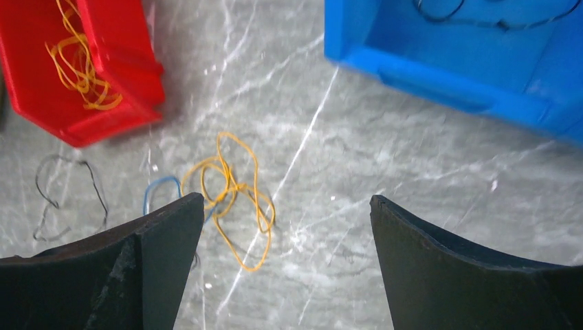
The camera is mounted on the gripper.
- the red bin at <114, 27> L/R of the fingertips: left
- lateral correction for the blue bin at <502, 73> (inches; positive means left): -6.3
- approach-axis distance from the jaw tips to the blue bin at <502, 73> (inches): 4.4
